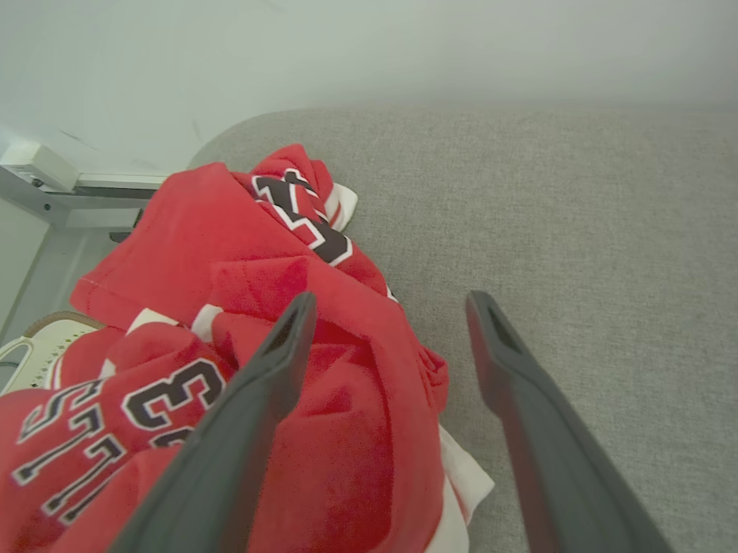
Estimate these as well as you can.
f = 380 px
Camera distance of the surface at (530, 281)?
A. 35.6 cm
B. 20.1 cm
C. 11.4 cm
B

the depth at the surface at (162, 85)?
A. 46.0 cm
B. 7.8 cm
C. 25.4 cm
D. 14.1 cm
A

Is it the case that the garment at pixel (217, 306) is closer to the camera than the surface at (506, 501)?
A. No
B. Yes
A

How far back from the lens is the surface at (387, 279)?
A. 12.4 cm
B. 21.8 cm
B

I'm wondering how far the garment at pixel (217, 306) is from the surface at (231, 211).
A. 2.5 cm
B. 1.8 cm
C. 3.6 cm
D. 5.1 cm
D

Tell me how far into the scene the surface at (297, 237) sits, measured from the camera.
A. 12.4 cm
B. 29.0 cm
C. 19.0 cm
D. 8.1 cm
C

